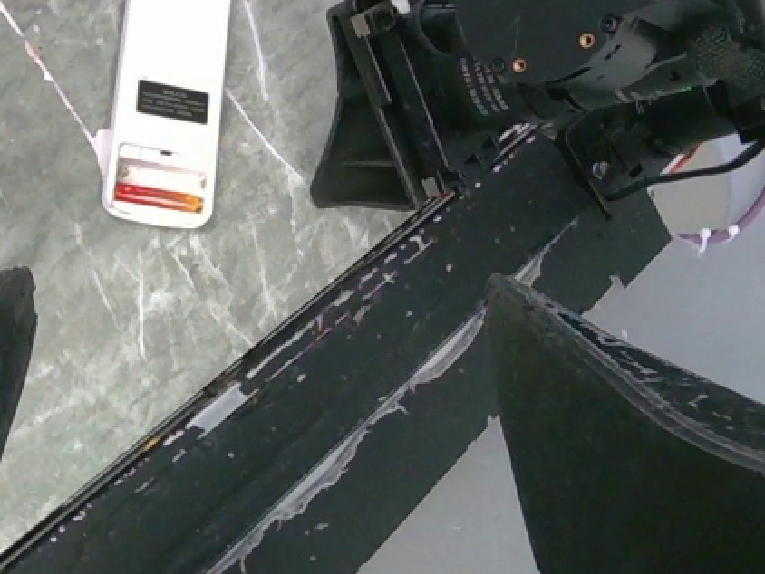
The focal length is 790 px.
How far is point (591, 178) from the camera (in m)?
0.524
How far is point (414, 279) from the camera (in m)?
0.456
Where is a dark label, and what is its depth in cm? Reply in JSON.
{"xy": [174, 102], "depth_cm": 39.1}
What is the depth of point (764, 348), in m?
0.584
